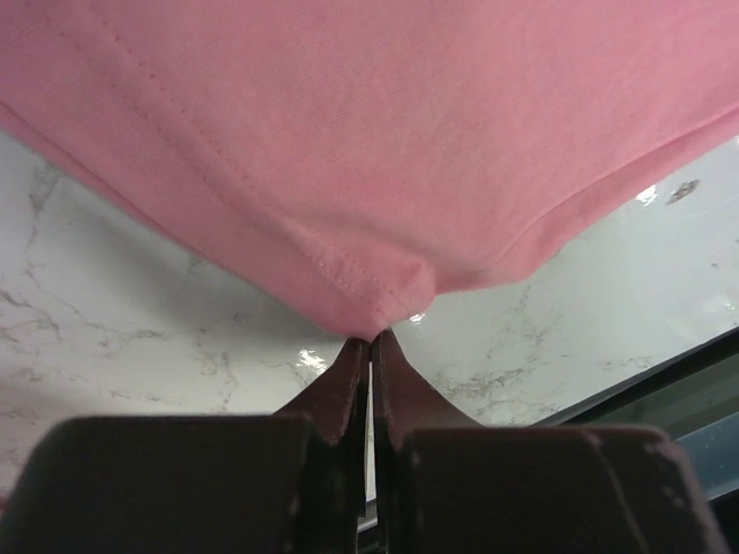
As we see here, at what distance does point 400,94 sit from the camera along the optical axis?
96 mm

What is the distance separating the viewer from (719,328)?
237mm

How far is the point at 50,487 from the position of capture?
0.101 ft

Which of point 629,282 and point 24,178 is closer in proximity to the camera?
point 24,178

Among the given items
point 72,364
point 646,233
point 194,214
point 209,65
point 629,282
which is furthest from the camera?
point 629,282

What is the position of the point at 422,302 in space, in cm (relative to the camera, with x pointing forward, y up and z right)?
(14.5, -0.8, 1.5)

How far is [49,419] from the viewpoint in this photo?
14.0 cm

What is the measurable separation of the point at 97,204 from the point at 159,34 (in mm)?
40

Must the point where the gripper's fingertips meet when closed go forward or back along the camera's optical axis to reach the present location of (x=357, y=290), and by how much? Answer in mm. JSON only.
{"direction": "back", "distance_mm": 18}

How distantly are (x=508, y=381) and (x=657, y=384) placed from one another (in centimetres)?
12.6

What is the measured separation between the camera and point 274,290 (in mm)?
126

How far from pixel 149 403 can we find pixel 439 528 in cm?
14.5

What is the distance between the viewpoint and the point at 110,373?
0.134 metres

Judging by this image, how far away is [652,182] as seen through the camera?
0.133m

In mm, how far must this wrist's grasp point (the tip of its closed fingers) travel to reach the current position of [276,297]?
36

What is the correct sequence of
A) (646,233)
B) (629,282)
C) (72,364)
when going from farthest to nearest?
(629,282)
(646,233)
(72,364)

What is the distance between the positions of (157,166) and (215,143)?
0.042 feet

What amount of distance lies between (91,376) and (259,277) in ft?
0.200

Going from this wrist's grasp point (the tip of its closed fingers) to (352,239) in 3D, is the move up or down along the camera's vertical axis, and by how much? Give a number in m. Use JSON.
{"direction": "up", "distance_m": 0.029}

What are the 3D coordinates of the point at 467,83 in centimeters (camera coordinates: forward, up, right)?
(9.9, 4.3, 2.0)

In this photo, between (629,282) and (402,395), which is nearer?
(402,395)

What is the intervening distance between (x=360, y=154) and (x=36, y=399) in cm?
12.0

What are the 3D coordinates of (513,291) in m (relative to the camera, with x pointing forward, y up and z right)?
(0.161, -0.004, 0.049)

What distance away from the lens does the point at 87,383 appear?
0.440 ft

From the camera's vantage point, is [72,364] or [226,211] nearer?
[226,211]

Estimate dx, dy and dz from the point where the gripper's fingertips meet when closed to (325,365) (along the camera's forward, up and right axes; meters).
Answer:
(0.012, -0.012, -0.016)

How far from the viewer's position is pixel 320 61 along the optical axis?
87mm
